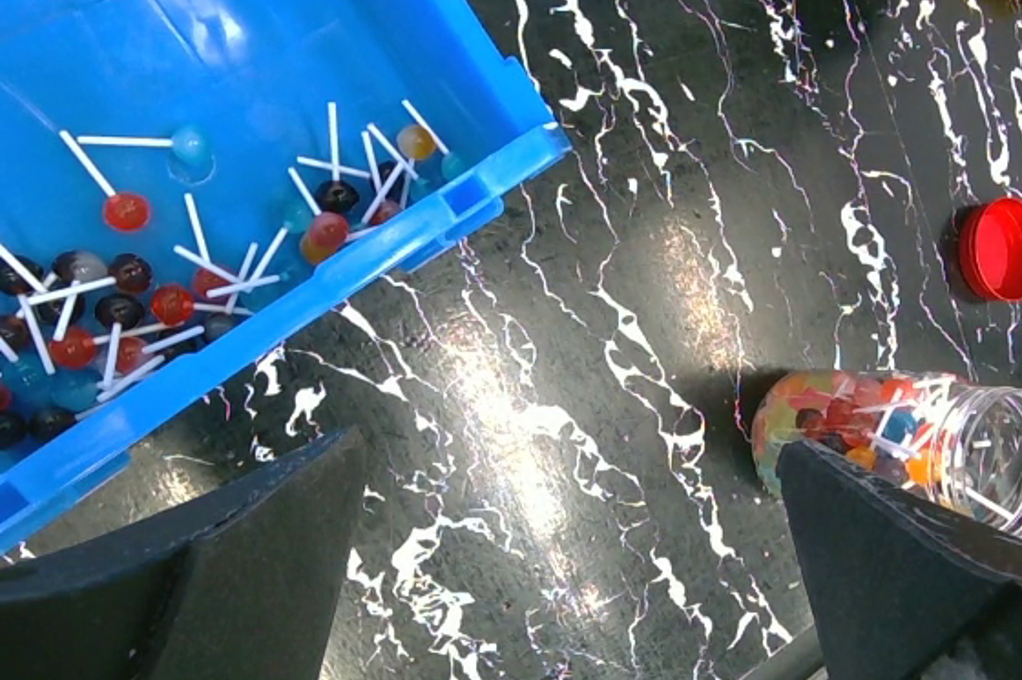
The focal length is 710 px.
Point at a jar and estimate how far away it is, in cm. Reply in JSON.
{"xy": [979, 451], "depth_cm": 30.3}
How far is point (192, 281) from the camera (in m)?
0.265
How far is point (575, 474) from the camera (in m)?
0.336
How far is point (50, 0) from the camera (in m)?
0.253
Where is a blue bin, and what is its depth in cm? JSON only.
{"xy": [148, 26], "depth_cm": 26.5}
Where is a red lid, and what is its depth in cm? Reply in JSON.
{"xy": [1004, 241], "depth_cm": 45.2}
